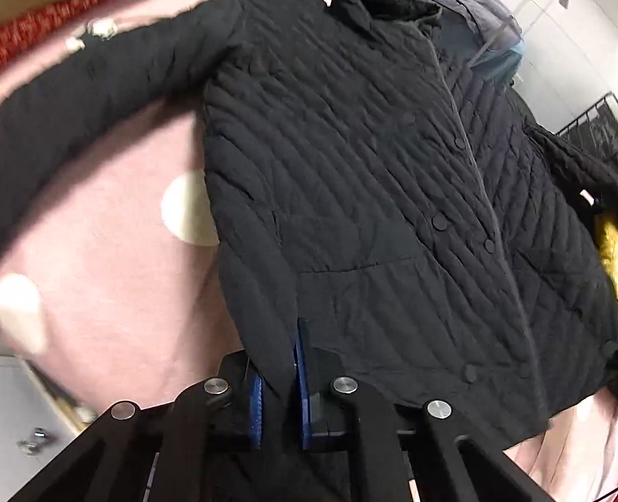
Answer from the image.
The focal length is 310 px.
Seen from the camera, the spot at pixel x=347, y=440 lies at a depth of 6.4 cm.
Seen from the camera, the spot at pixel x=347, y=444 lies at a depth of 6.3 cm.
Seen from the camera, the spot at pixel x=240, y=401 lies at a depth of 7.2 cm.
